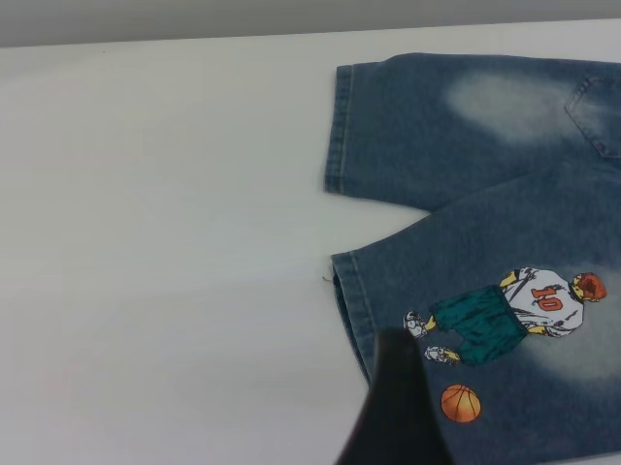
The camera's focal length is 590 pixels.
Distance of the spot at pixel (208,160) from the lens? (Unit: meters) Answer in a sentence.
Relative to the camera, the spot at pixel (208,160) sits at a depth of 0.586 m.

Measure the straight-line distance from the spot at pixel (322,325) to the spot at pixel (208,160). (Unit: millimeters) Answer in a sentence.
The vector from the spot at pixel (322,325) to the spot at pixel (208,160) has a length of 215 mm.

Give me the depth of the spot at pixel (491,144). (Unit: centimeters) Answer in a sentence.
The spot at pixel (491,144) has a depth from the camera of 58.9 cm.

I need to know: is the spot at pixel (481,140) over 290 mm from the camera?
Yes

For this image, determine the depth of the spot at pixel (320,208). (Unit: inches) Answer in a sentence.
From the lens, the spot at pixel (320,208) is about 21.6 in away.

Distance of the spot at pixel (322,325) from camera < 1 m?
Yes

